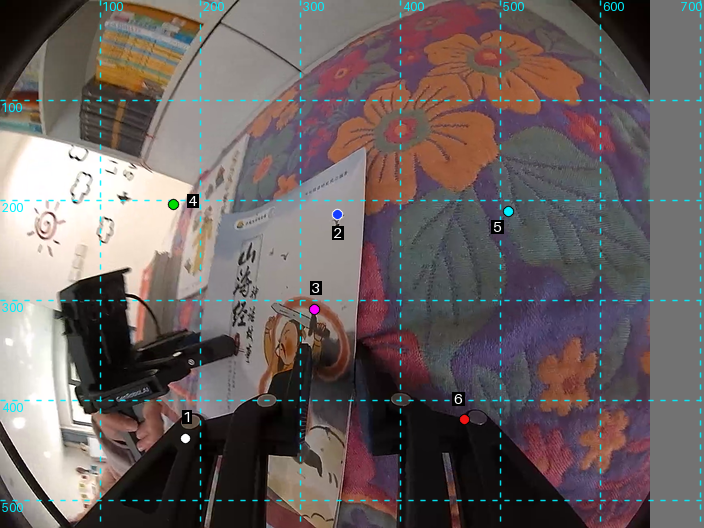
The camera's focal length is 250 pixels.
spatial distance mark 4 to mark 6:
2.016 m
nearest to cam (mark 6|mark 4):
mark 6
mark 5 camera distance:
0.081 m
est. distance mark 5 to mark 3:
0.111 m
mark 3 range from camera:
0.140 m
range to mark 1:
0.052 m
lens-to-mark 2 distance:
0.149 m
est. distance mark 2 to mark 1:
0.135 m
